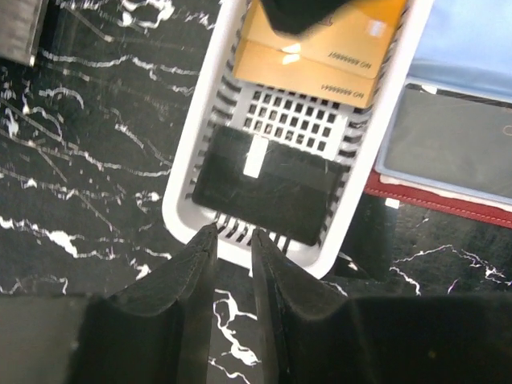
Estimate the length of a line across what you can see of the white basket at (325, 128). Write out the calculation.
Real span ≈ 10.8 cm
Edges: (198, 81), (378, 147)
Apparent span = √((378 − 198)² + (147 − 81)²) = 192 px
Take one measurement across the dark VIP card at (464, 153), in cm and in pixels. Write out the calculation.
Real span ≈ 5.7 cm
Edges: (457, 191), (477, 98)
Apparent span = √((477 − 457)² + (191 − 98)²) = 95 px
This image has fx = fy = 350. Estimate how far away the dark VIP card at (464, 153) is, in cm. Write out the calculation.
Distance from the camera = focal length × real span / apparent span = 350 × 5.7 / 95 = 21.0 cm
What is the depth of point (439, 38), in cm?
20.7
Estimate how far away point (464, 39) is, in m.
0.204
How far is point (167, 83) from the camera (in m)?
0.250
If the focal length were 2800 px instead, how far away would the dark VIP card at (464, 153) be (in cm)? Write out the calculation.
Distance from the camera = focal length × real span / apparent span = 2800 × 5.7 / 95 = 168.0 cm
